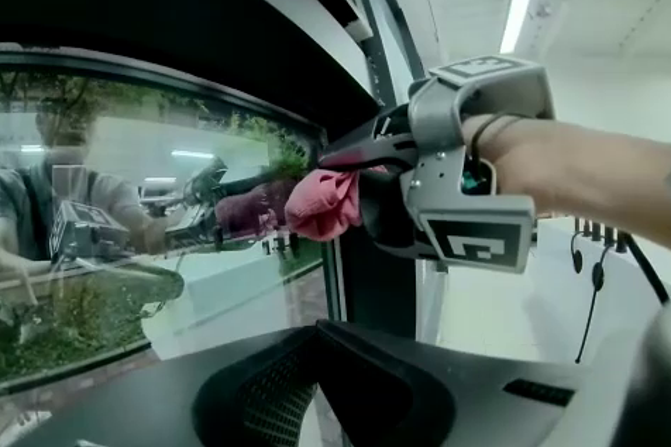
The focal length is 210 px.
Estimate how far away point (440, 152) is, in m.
0.101
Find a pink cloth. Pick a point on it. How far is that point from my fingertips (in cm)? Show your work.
Where the fingertips would meet: at (326, 320), depth ≈ 11.0 cm
Pink cloth: at (322, 205), depth ≈ 16.2 cm
Forward = object depth − fingertip depth = 16.2 − 11.0 = 5.2 cm
Right of the fingertips ≈ 0.0 cm
Down from the fingertips ≈ -6.7 cm
Straight-line distance = √(forward² + right² + down²) = √(5.2² + 0.0² + (-6.7)²) = 8.5 cm
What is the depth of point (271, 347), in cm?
7.9
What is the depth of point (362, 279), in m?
0.278
